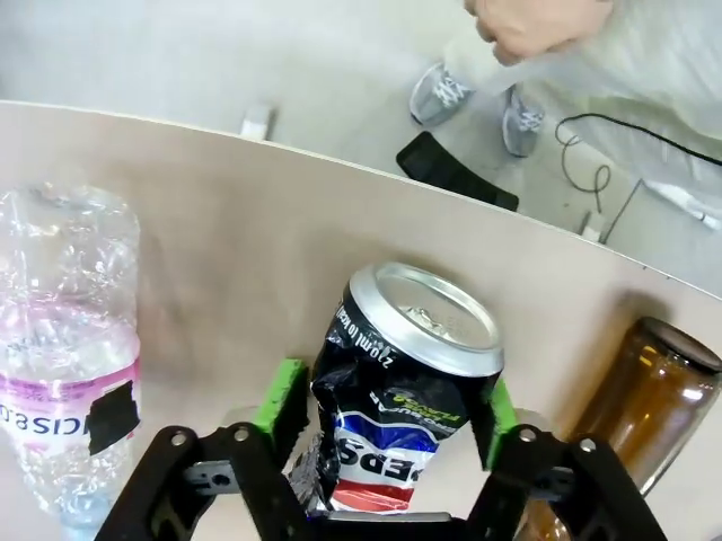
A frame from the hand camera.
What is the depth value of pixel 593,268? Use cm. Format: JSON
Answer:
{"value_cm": 14.6}
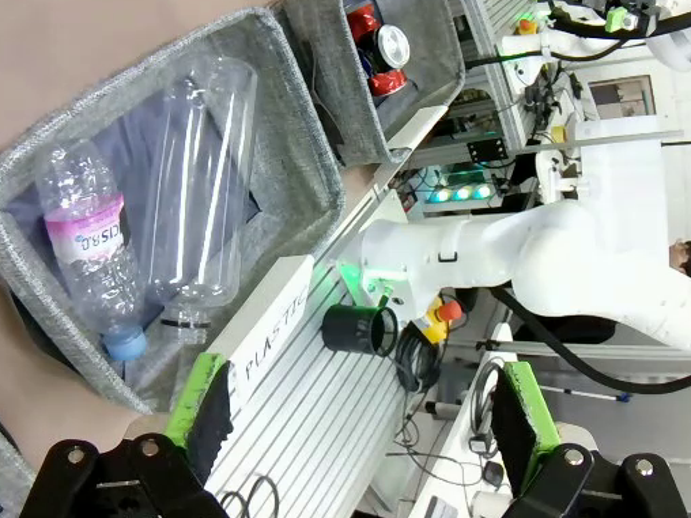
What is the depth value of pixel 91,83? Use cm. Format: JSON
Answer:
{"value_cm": 35.8}
